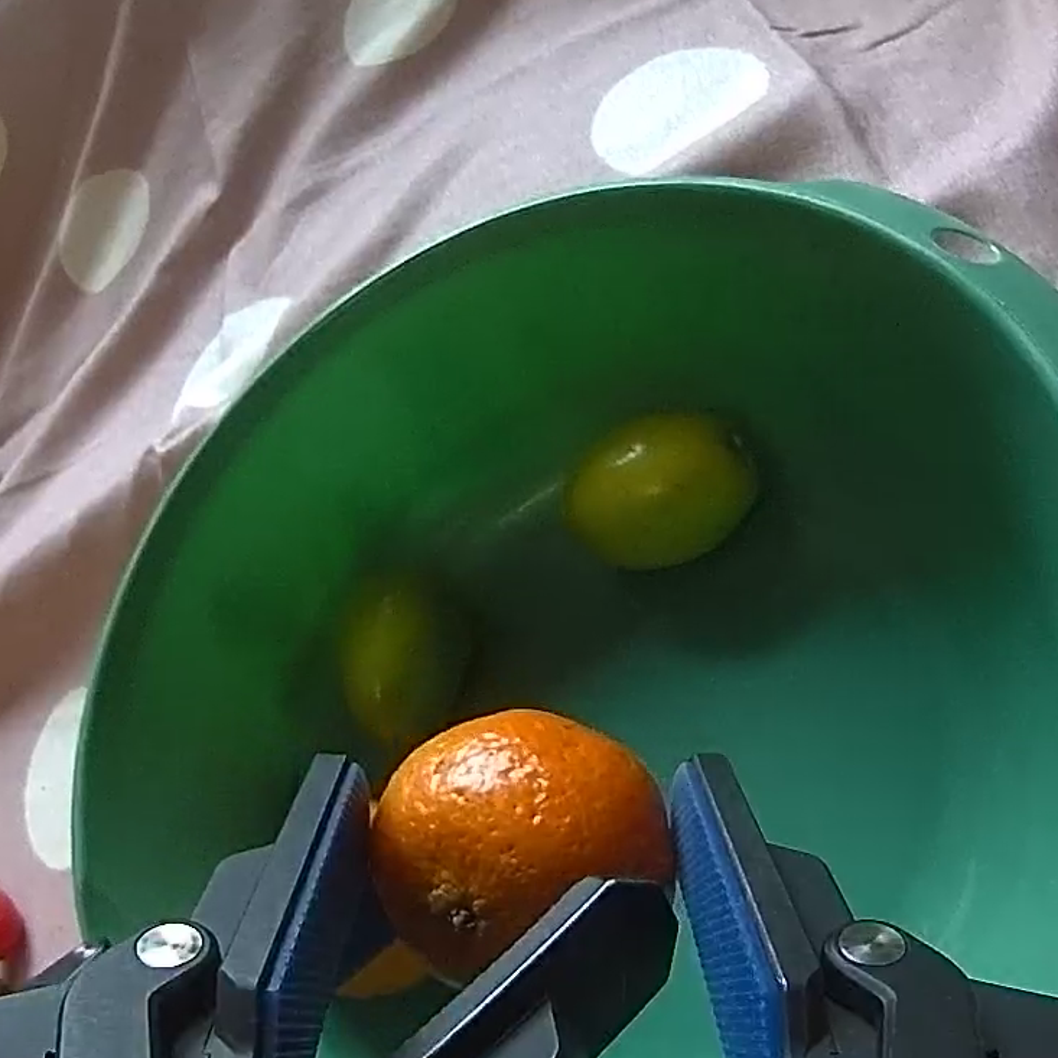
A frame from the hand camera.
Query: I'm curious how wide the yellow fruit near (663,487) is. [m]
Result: 0.042
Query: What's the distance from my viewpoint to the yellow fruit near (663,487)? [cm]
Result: 19.4
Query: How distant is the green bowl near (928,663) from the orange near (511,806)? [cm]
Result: 10.4
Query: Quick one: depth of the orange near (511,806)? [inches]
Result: 4.4
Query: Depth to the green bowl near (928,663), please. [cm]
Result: 17.0
